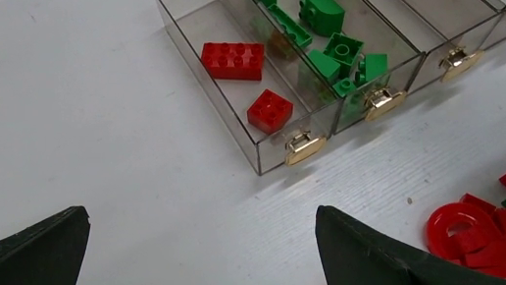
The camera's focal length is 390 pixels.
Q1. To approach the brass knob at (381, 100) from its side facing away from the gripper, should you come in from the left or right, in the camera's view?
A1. right

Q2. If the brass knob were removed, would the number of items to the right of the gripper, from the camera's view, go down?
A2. yes

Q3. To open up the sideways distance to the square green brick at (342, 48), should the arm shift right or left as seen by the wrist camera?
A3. left

